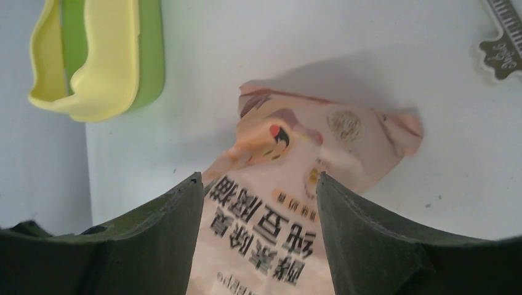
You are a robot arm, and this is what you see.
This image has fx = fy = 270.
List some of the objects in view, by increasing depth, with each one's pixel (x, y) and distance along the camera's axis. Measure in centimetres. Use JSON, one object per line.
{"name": "pink plastic bag", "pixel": [260, 233], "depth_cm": 23.0}
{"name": "green plastic container", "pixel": [151, 55], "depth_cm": 49.2}

